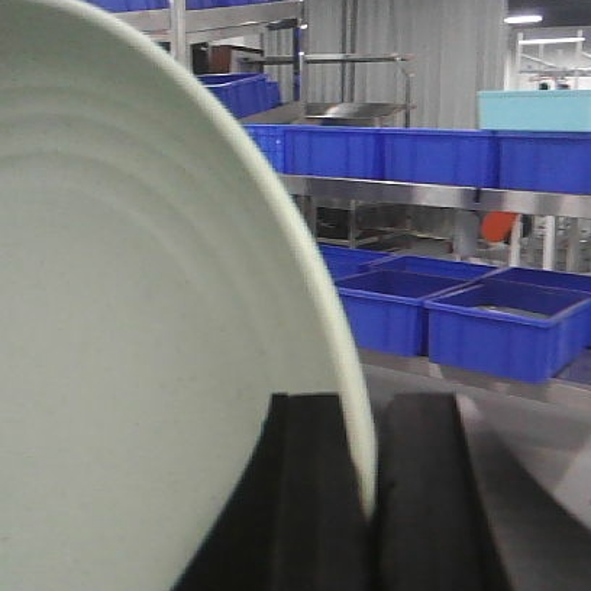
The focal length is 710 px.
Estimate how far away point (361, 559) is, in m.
0.077
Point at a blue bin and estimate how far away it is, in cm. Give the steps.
Pixel: (452, 157)
Opposite edges: (438, 183), (439, 131)
Size in the image = sqrt((439 - 438)^2 + (183 - 131)^2) = 52 px
Real size: about 12.6 cm
Depth = focal length * real size / size in the image = 710 * 12.6 / 52 = 172.0 cm
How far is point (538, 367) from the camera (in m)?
1.582
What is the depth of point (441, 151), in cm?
172.0
